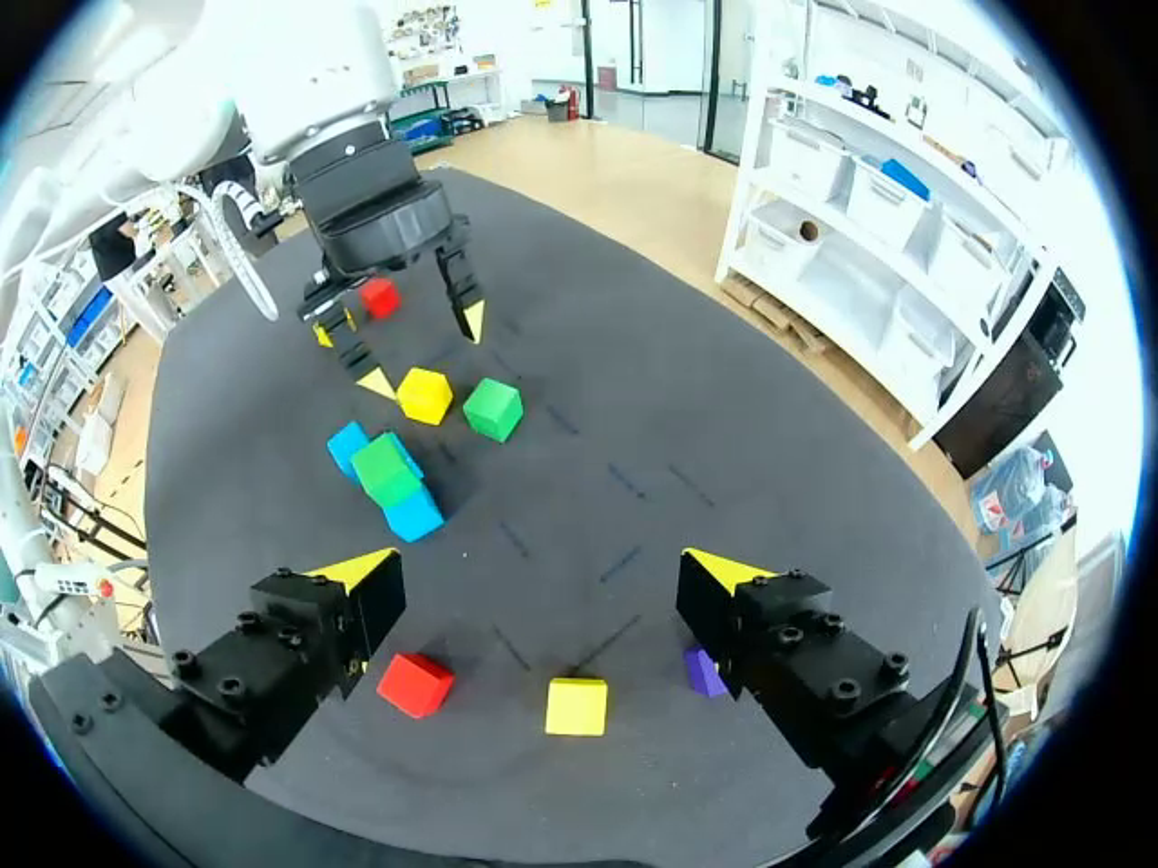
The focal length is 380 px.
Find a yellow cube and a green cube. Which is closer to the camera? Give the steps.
Yellow cube: pixel (576, 700), depth ≈ 15.9 cm
Green cube: pixel (493, 407), depth ≈ 26.3 cm
Depths: 15.9 < 26.3
Answer: yellow cube
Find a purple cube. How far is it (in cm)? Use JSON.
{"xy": [701, 669], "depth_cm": 16.4}
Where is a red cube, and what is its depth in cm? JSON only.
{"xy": [417, 686], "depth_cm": 16.3}
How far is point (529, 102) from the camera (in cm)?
322.4
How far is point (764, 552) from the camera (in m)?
0.223
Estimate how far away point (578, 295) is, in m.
0.370
